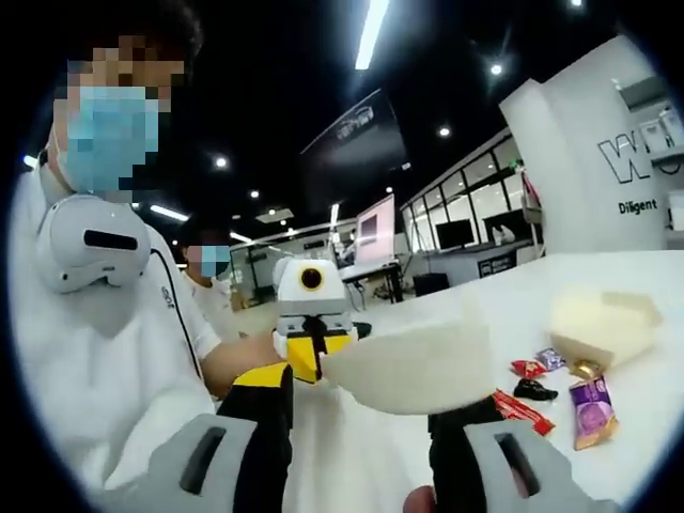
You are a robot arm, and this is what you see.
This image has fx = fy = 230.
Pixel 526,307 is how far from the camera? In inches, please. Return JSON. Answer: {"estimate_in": 14.5}
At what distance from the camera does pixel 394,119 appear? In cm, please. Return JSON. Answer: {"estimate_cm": 64.4}
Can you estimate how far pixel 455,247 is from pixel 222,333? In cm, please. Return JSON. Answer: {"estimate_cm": 293.6}
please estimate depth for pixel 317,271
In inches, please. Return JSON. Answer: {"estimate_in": 9.6}
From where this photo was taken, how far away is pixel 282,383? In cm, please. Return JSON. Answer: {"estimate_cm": 8.6}
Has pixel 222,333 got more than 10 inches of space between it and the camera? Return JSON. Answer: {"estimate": true}
